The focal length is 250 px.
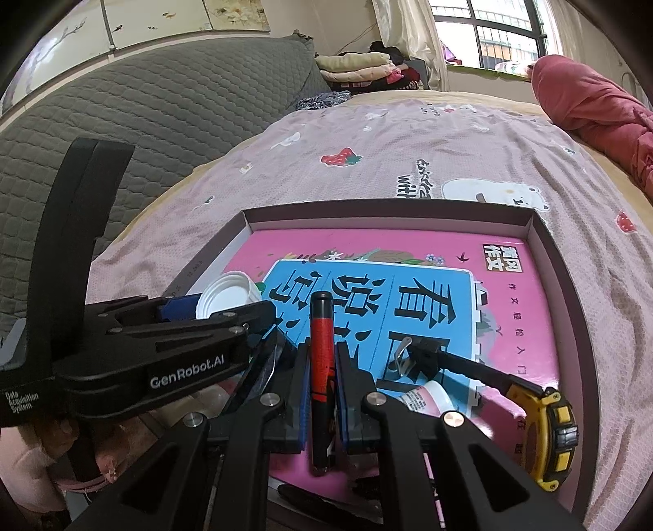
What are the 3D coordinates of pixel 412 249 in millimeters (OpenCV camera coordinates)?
(72, -30, 195)

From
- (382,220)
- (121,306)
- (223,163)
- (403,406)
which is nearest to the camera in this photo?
(403,406)

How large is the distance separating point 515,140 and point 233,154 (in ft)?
2.232

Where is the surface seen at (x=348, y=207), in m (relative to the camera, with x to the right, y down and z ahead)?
(0.022, -0.073, 0.225)

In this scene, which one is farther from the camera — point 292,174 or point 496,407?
point 292,174

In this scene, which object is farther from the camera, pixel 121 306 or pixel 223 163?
pixel 223 163

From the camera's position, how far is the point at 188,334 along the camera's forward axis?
0.094 metres

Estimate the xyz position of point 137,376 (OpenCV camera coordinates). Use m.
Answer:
(-0.061, 0.030, 0.061)

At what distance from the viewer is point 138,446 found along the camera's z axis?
0.124 meters

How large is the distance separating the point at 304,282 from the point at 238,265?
85 millimetres

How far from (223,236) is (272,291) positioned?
10.3 cm

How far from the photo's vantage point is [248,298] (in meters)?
0.172

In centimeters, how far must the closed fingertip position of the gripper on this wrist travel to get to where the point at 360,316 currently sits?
4.2

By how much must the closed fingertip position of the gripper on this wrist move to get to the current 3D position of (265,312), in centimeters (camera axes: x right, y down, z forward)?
(-4.0, -1.9, 3.3)

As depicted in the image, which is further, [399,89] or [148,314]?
[399,89]

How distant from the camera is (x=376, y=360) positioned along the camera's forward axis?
0.136 m

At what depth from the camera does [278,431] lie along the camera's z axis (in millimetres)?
64

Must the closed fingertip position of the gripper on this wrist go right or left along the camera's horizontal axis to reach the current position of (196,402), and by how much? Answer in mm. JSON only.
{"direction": "left", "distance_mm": 76}

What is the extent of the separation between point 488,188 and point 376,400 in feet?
1.005

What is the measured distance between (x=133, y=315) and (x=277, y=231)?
0.176 meters

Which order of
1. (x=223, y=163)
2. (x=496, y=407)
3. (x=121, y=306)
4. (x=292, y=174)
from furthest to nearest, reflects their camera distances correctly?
1. (x=223, y=163)
2. (x=292, y=174)
3. (x=121, y=306)
4. (x=496, y=407)

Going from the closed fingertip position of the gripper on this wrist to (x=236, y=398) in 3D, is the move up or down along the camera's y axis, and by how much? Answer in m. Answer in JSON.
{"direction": "down", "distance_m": 0.022}

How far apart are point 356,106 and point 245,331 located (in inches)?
36.99

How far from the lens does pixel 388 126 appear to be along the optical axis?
465 mm

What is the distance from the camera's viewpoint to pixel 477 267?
0.163m

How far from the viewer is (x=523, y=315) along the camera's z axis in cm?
12.4

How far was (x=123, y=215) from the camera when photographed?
49.3 centimetres
